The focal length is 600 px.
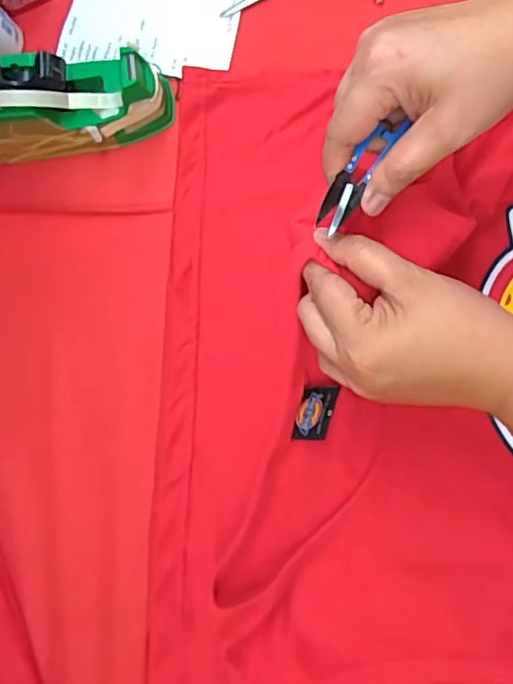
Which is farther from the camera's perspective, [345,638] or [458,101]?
[345,638]

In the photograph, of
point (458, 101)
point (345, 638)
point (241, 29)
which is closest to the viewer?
point (458, 101)

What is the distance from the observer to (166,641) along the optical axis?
0.488 meters

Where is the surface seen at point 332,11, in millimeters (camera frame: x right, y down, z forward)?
(70, -312, 507)

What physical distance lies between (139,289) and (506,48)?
1.129ft

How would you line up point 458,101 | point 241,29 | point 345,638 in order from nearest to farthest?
1. point 458,101
2. point 345,638
3. point 241,29

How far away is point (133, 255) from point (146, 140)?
0.104 meters

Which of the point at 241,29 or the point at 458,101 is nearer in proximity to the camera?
the point at 458,101

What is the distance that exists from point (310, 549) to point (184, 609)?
9.6 cm

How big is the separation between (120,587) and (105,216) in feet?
0.900

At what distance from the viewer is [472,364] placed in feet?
1.047

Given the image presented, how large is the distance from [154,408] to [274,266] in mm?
143

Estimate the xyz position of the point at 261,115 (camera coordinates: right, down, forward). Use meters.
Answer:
(0.004, -0.202, 0.504)

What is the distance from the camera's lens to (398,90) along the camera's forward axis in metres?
0.280

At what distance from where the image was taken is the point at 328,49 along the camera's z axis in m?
0.505

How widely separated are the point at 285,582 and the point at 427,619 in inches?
3.91

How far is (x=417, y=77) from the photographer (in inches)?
10.72

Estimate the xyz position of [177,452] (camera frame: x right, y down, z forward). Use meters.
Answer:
(-0.056, 0.072, 0.501)

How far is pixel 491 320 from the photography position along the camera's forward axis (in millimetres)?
319

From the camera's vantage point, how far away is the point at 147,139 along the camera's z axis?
0.521 metres

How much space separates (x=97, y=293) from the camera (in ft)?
1.700

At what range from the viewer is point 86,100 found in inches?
18.74
